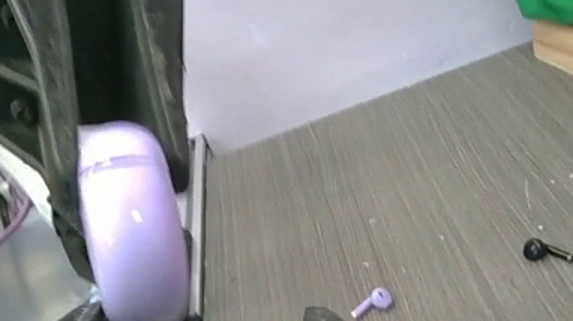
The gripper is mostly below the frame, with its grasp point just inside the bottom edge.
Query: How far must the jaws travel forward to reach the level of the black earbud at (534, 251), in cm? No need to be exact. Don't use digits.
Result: nineteen centimetres
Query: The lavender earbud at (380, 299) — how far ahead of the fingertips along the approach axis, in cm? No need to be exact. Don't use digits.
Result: eighteen centimetres
